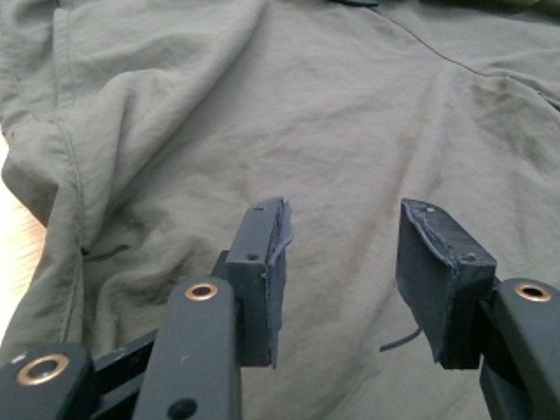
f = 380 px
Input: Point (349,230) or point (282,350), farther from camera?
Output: Point (349,230).
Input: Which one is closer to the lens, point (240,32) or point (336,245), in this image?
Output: Point (336,245).
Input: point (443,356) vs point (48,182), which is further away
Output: Point (48,182).
